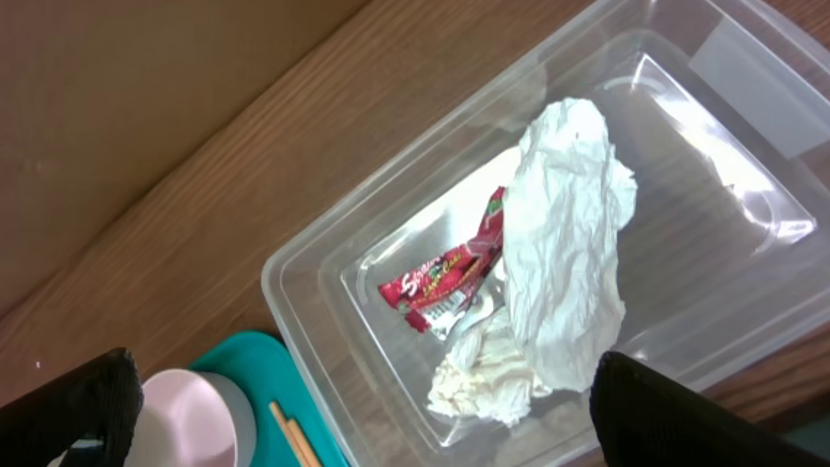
Question: i need the depth for the small pale pink round dish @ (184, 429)
Report lengths in cm. Spell it out.
Answer: thirty-nine centimetres

Question: Gripper tips nearest to the red shiny snack wrapper or the teal tray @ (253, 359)?
Answer: the red shiny snack wrapper

Question: To point the jaws dead-on at the small pale pink round dish, how much should they move horizontally and vertically in the end effector's frame? Report lengths in cm. Spell it out.
Answer: left fifteen centimetres / down twenty-seven centimetres

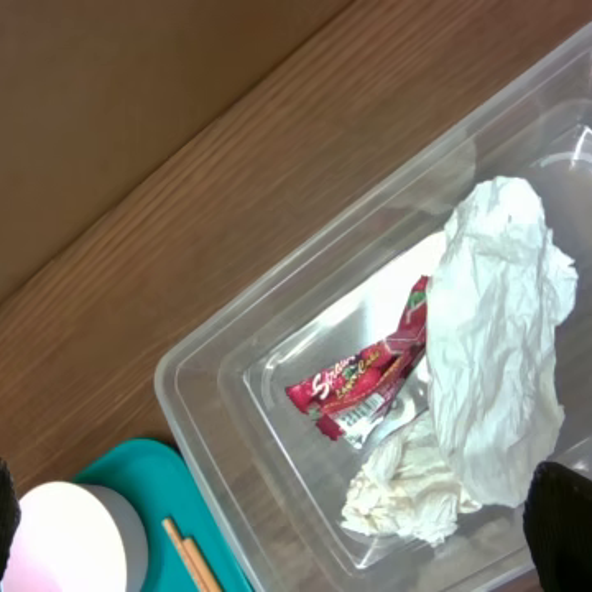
Question: i need the depth for the teal tray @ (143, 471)
Report lengths in cm. Spell it out.
Answer: forty-three centimetres

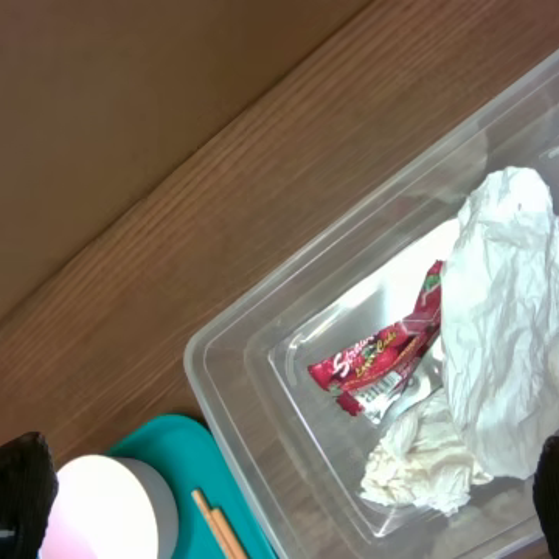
Question: i need the depth for the teal tray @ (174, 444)
Report lengths in cm. Spell it out.
Answer: forty-three centimetres

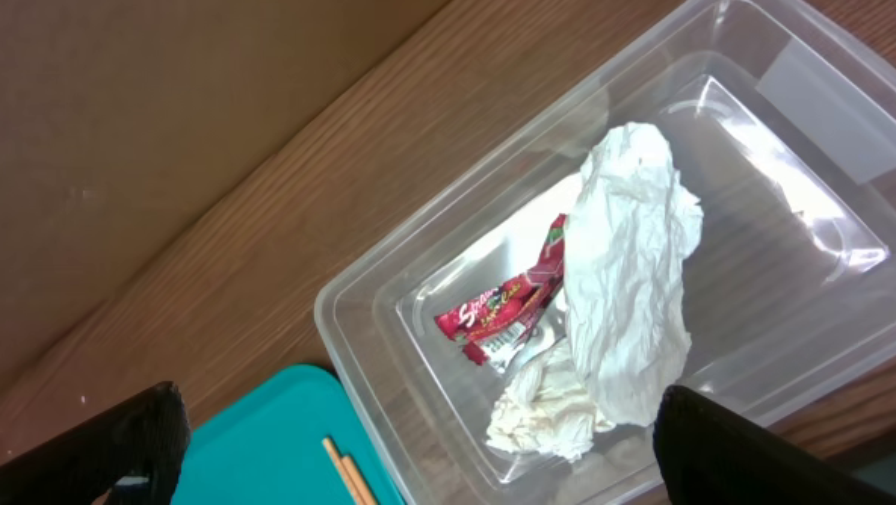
Question: i need the depth for the teal tray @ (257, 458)
Report lengths in cm. Spell it out.
Answer: forty-four centimetres

